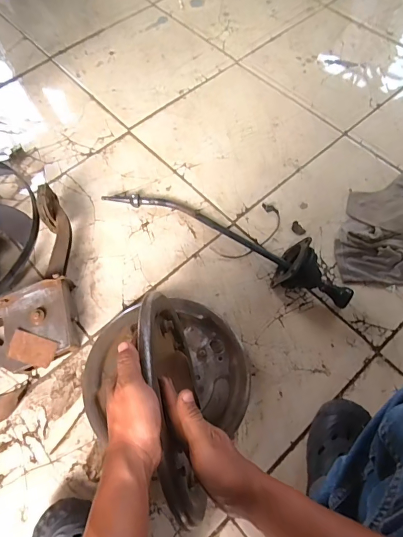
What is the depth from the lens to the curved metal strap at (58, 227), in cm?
78.8
